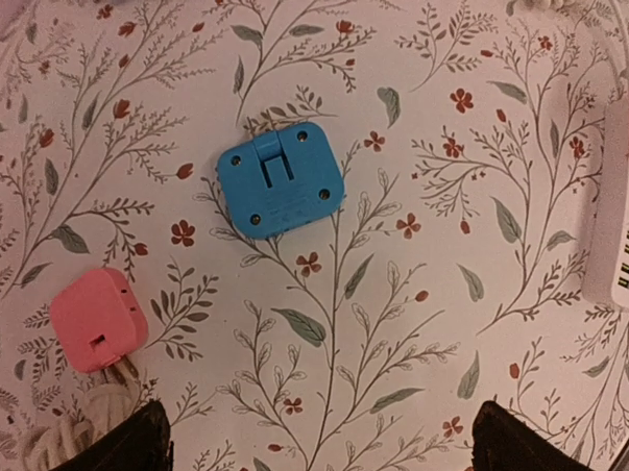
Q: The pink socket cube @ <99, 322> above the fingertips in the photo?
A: yes
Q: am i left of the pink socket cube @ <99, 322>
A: no
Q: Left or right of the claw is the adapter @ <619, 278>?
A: right
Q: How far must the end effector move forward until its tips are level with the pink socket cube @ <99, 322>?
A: about 8.9 centimeters
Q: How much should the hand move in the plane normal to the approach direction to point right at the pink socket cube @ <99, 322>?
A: 13.8 centimeters left, 3.7 centimeters down
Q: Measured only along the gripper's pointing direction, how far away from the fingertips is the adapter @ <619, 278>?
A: about 8.6 centimeters
